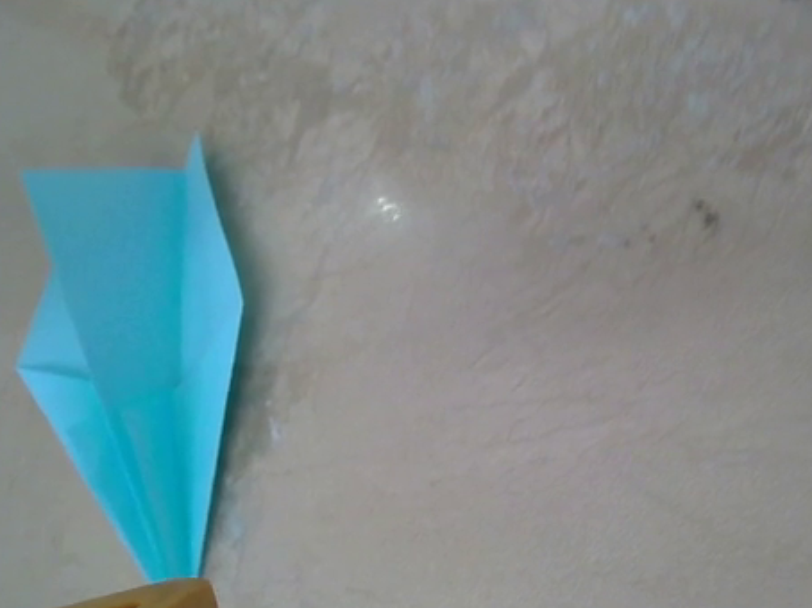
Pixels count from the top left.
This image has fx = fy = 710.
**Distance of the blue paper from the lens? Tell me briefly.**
From the lens, the blue paper is about 0.292 meters away.

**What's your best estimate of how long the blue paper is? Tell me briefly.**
Taking its longest dimension, the blue paper measures about 0.158 meters.

